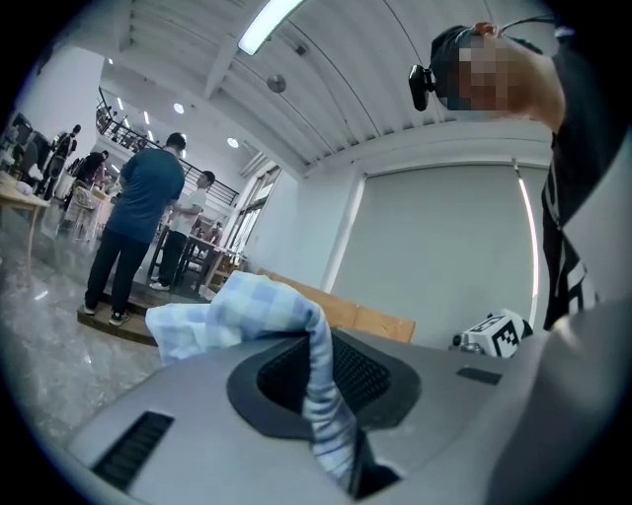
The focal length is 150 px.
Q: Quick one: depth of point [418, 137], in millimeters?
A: About 1173 millimeters.
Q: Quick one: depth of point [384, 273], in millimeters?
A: About 1250 millimeters.
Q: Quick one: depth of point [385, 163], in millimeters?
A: About 1588 millimeters.
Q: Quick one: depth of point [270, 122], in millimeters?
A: About 1703 millimeters.
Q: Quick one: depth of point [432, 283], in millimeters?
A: About 982 millimeters.
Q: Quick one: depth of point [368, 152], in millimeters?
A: About 1619 millimeters.
